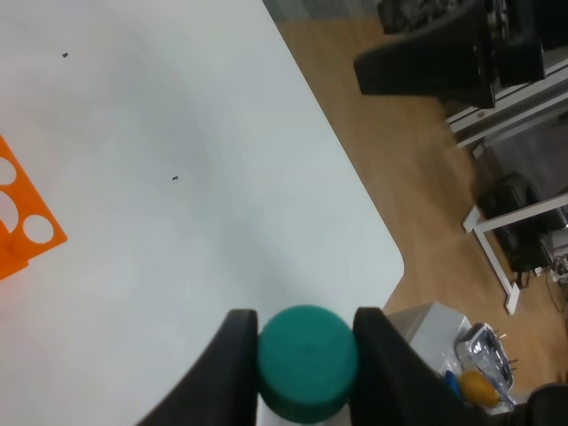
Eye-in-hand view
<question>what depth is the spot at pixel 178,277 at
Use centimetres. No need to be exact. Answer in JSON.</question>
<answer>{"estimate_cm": 43}</answer>
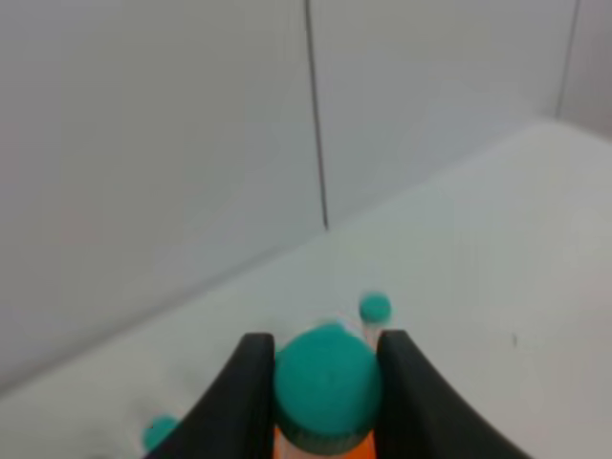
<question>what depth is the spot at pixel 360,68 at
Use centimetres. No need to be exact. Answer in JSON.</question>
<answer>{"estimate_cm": 52}</answer>
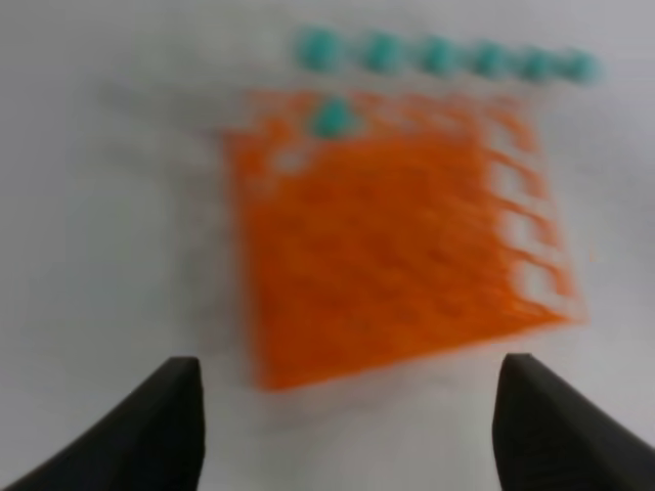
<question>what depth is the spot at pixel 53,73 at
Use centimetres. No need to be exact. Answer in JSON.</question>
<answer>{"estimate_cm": 37}</answer>
